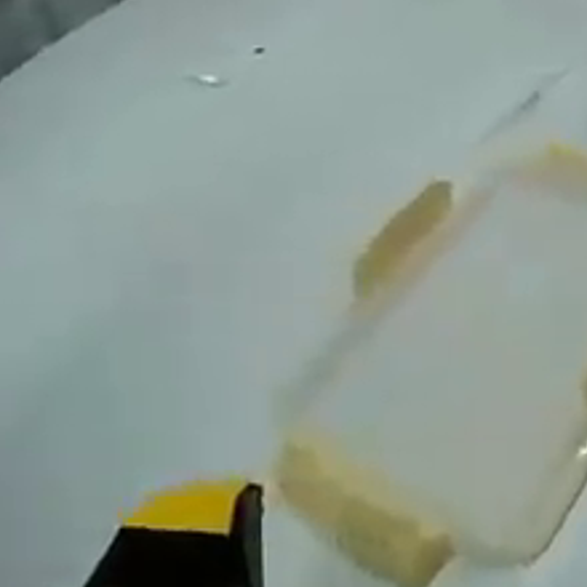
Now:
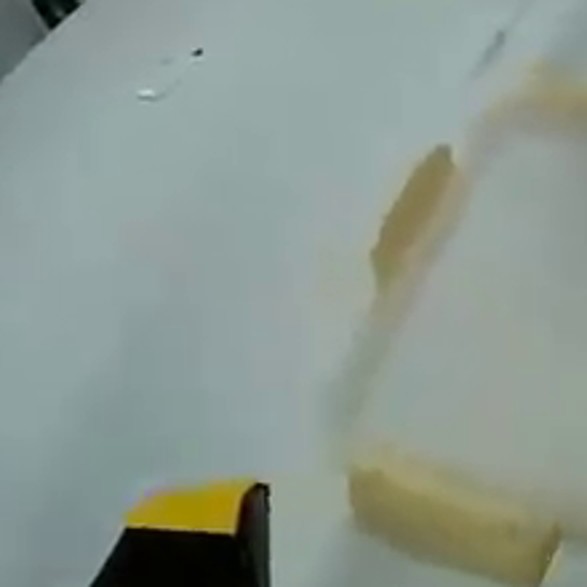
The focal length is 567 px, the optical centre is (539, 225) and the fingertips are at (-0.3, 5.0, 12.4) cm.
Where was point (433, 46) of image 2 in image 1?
[471, 91]
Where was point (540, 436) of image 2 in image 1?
[460, 460]
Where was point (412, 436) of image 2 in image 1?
[348, 438]
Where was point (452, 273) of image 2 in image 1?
[424, 297]
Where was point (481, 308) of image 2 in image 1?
[440, 334]
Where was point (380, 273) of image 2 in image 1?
[360, 284]
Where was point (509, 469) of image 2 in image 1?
[425, 483]
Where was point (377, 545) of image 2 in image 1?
[294, 530]
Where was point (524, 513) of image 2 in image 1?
[428, 526]
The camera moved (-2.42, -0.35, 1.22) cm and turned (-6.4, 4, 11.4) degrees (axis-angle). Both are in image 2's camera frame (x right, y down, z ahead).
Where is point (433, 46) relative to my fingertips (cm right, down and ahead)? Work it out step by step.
In image 1: (471, 91)
Lens distortion: small
Without the rotation = (471, 91) rotated by (6.4, -4, -11.4) degrees = (395, 41)
Shift in x = 395 - 433 = -38 px
Pixels from centre = 395 - 539 = -144 px
Depth = (focal length * move right - pixels from centre * move ahead) / shift = (567 * (-2.42) - (-144) * 1.22) / (-38) = (-1372.14 - (-175.68)) / (-38) = -1196.46 / (-38) = 31.5 cm
Right of the camera ~ -6.1 cm
Down from the camera ~ -10.4 cm
Offset = (right, down, depth) - fingertips = (-6.1, -10.4, 31.5) - (-0.3, 5.0, 12.4) = (-5.8, -15.4, 19.1) cm
Is that point where the fingertips would close? no
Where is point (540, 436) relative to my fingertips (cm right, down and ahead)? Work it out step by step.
In image 1: (460, 460)
Lens distortion: significant, but it mostly cancels in the depth
Without the rotation = (460, 460) rotated by (6.4, -4, -11.4) degrees = (464, 405)
Shift in x = 464 - 540 = -76 px
Pixels from centre = 464 - 539 = -75 px
Depth = (focal length * move right - pixels from centre * move ahead) / shift = (567 * (-2.42) - (-75) * 1.22) / (-76) = (-1372.14 - (-91.5)) / (-76) = -1280.64 / (-76) = 16.9 cm
Right of the camera ~ 0.0 cm
Down from the camera ~ 6.6 cm
Offset = (right, down, depth) - fingertips = (0.0, 6.6, 16.9) - (-0.3, 5.0, 12.4) = (0.3, 1.6, 4.5) cm
Is that point where the fingertips would close? no
